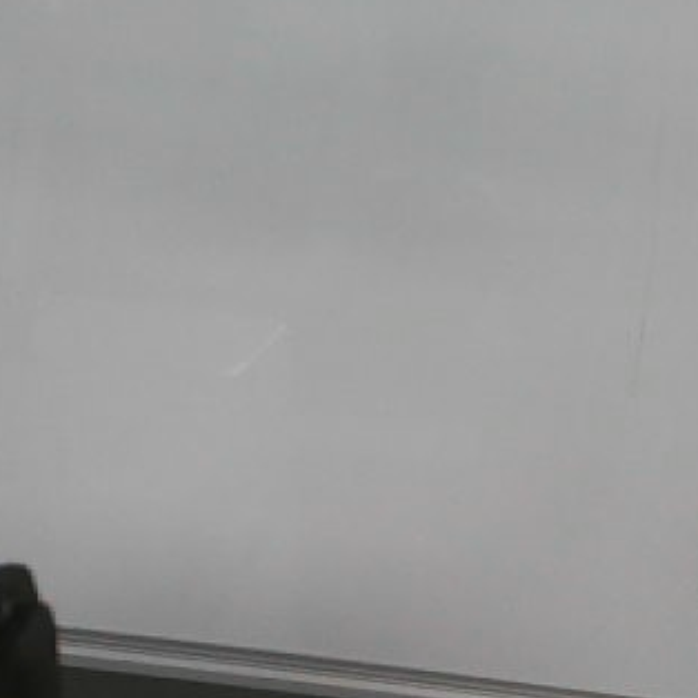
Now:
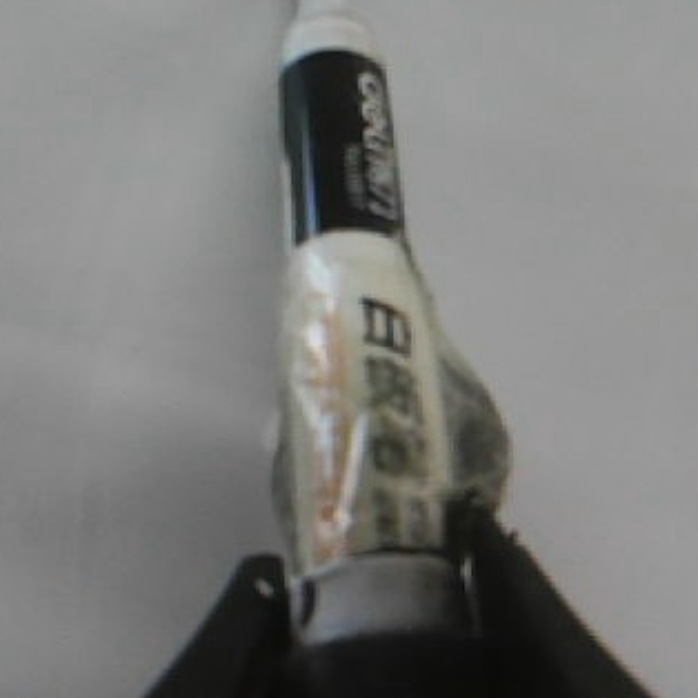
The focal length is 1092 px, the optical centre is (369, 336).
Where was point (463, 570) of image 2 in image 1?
on the gripper
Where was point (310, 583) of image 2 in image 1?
on the gripper
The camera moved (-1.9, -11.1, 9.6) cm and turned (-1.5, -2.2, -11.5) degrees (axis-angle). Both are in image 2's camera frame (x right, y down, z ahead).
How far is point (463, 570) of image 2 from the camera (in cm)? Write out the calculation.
In image 1: it moves with the camera, so can't triangulate
Estimated depth ≈ 11.0 cm
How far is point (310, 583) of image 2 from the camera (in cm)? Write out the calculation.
In image 1: it moves with the camera, so can't triangulate
Estimated depth ≈ 10.5 cm
